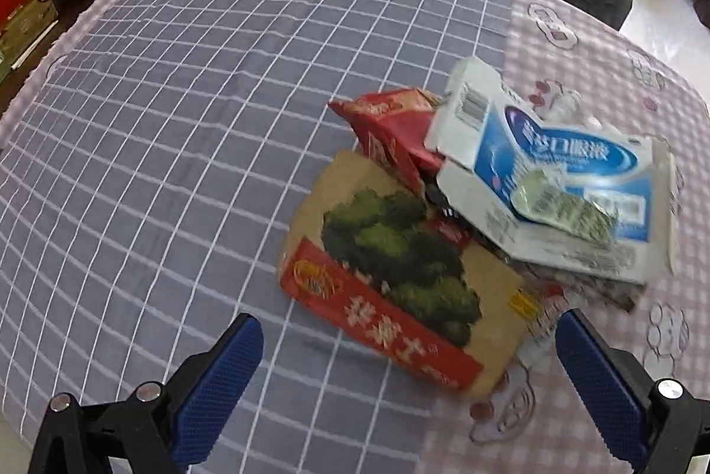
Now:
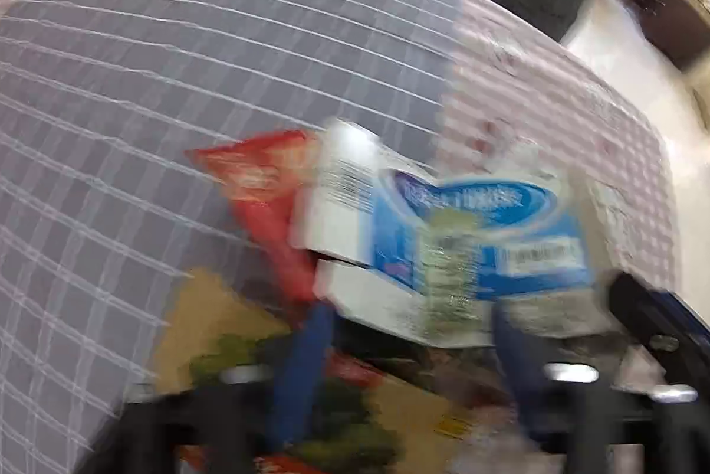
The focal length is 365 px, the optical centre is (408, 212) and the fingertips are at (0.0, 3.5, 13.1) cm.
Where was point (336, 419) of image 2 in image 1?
[430, 269]
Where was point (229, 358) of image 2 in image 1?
[359, 207]
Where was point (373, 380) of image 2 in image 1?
[463, 241]
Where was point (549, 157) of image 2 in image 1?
[593, 109]
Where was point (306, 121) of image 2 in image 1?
[395, 81]
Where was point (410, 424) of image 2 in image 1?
[489, 290]
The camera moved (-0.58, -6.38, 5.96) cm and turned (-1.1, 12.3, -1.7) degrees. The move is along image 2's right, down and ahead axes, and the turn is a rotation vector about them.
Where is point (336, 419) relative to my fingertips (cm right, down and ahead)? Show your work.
In image 1: (430, 269)
Lens distortion: too large to triangulate
Depth by eye ≈ 15.1 cm
Right of the camera ≈ -3.4 cm
Down from the camera ≈ 9.9 cm
From the fingertips = (right, down, depth) − fingertips = (-3.4, 9.9, 15.1) − (0.0, 3.5, 13.1) = (-3.4, 6.4, 2.0) cm
Would the fingertips close on that exact spot? no
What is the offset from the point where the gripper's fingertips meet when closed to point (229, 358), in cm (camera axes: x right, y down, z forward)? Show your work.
In image 1: (359, 207)
Lens distortion: too large to triangulate
Depth by eye ≈ 13.6 cm
Right of the camera ≈ -7.8 cm
Down from the camera ≈ 6.4 cm
From the fingertips = (right, down, depth) − fingertips = (-7.8, 6.4, 13.6) − (0.0, 3.5, 13.1) = (-7.8, 2.9, 0.5) cm
Would the fingertips close on that exact spot? no
